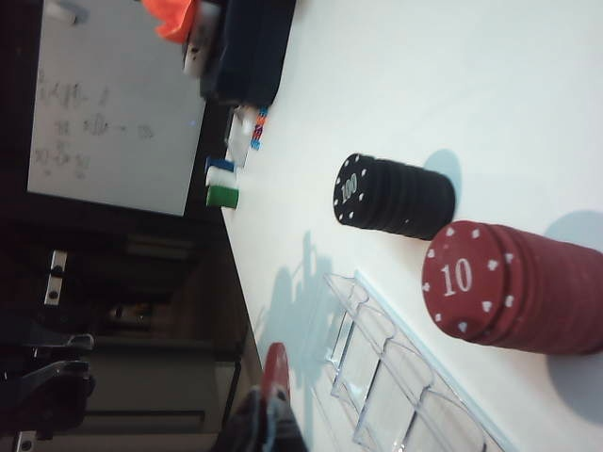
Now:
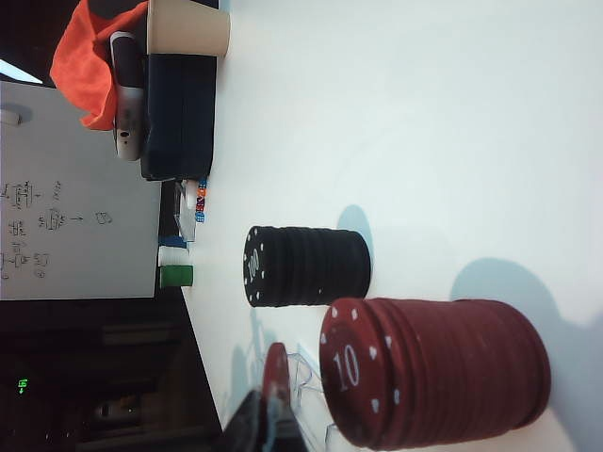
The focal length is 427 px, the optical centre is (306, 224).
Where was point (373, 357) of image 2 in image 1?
[492, 268]
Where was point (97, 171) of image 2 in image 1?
[144, 84]
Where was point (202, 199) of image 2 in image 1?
[260, 127]
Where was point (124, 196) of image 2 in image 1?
[168, 113]
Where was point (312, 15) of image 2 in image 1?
out of view
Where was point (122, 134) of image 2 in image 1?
[192, 49]
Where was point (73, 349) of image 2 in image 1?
[101, 252]
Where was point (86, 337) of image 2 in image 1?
[113, 243]
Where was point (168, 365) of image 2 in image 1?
[185, 283]
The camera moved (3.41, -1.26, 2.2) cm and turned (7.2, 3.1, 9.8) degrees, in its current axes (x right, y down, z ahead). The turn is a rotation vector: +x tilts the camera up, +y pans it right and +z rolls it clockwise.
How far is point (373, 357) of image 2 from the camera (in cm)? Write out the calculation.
In image 1: (492, 268)
Lens distortion: small
Without the rotation = (492, 268) rotated by (-7.2, -3.1, -9.8) degrees = (477, 291)
Parallax in x = 477 - 373 = 104 px
Pixels from centre = 477 - 306 = 171 px
Depth = (focal length * move right - pixels from centre * move ahead) / parallax = (427 * 3.41 - 171 * 2.2) / 104 = (1456.07 - 376.2) / 104 = 1079.87 / 104 = 10.4 cm
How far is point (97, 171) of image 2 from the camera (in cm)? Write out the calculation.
In image 1: (144, 84)
Lens distortion: small
Without the rotation = (144, 84) rotated by (-7.2, -3.1, -9.8) degrees = (105, 170)
Parallax in x = 105 - 97 = 8 px, too small to triangulate
Estimated depth ≈ 225.8 cm
